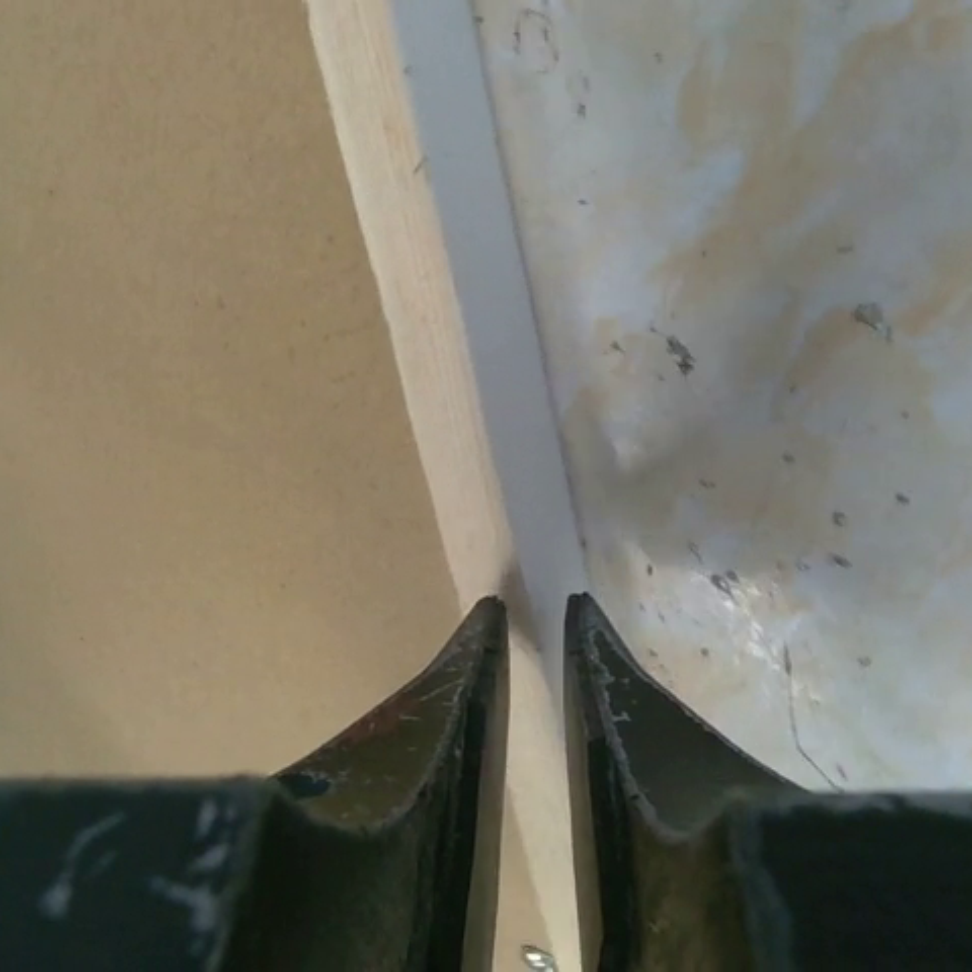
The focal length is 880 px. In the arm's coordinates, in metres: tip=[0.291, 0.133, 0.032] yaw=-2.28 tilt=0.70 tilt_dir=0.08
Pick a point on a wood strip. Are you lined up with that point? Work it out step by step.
Wood strip: at (397, 49)
Where the gripper would land if lowered straight down: (585, 572)
Offset right in the image ~ -0.030 m
Offset up in the image ~ 0.087 m
Image right, in the arm's axes = (cos(yaw), sin(yaw)) = (cos(-2.28), sin(-2.28)) = (-0.651, -0.759)
Image up, in the arm's axes = (-sin(yaw), cos(yaw)) = (0.759, -0.651)
Move = offset right * image right + offset up * image up = -0.030 * (-0.651, -0.759) + 0.087 * (0.759, -0.651) = (0.086, -0.034) m
Target = tip + move = (0.291, 0.133) + (0.086, -0.034) = (0.377, 0.099) m
Distance to move = sqrt(0.086**2 + (-0.034)**2) = 0.092 m
Lined up (within 0.02 m)? 0.092 >= 0.02, so no
